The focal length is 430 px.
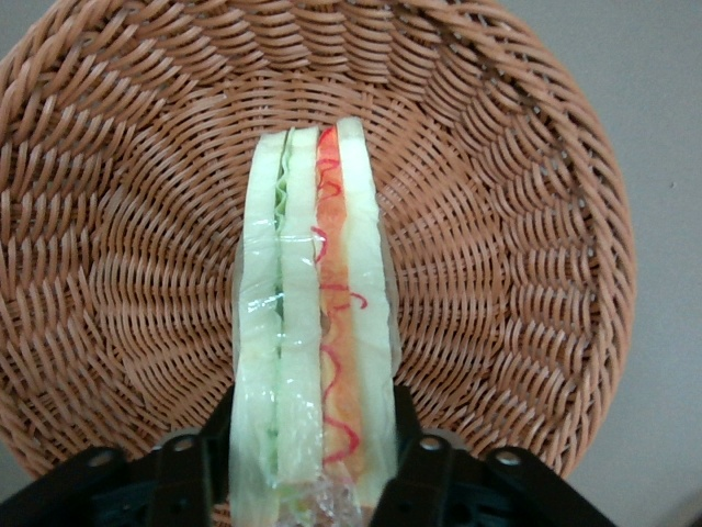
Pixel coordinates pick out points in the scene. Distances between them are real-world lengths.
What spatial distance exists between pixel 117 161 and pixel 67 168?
0.023 meters

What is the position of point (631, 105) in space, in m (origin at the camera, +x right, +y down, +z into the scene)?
(0.141, -0.083, 0.215)

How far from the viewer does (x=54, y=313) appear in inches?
8.39

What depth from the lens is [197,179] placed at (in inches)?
8.35

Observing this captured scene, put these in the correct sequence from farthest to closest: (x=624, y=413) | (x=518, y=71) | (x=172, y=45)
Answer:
1. (x=624, y=413)
2. (x=172, y=45)
3. (x=518, y=71)

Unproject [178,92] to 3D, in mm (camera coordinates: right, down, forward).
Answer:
(-83, -83, 200)

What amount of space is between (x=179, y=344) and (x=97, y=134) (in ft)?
0.366

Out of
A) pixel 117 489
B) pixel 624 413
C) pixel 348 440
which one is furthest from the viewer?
pixel 624 413

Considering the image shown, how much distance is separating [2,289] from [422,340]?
203mm

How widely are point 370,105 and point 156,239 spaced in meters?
0.127

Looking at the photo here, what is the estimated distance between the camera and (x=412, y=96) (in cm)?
20.0

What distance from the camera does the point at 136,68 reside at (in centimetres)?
18.2

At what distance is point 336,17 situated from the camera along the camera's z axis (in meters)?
0.172

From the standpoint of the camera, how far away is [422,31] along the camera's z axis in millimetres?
166

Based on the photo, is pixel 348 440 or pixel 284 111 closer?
pixel 348 440

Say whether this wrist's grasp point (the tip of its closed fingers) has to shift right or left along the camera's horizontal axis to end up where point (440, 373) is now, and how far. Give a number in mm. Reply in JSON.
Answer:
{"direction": "right", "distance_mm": 59}

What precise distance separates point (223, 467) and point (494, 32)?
174 mm

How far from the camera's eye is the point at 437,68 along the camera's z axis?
180 millimetres

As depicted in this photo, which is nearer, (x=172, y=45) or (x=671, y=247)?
(x=172, y=45)

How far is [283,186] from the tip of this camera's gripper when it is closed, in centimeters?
8.6

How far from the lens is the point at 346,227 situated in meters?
0.157

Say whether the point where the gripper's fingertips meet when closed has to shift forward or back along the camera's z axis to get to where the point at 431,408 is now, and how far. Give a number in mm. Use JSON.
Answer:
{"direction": "forward", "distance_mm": 73}

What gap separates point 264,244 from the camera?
0.154 meters

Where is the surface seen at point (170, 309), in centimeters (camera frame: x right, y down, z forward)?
(-9.8, 2.1, 22.7)

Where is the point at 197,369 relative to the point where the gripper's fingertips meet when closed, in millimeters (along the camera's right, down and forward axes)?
(-74, 3, 70)

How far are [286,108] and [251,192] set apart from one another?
2.50 inches
